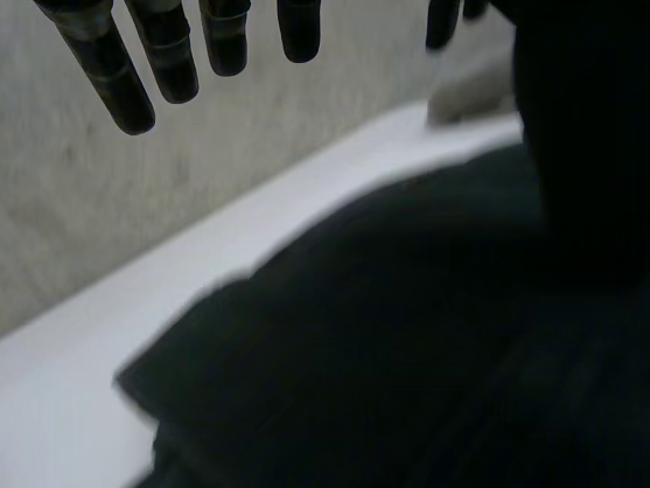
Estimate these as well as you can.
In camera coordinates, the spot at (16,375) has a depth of 377 millimetres.
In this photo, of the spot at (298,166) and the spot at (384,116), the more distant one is the spot at (384,116).
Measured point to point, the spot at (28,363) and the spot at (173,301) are 139 millimetres apart.
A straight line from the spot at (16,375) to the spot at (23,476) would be 167 millimetres long.
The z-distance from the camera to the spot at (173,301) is 390 millimetres.
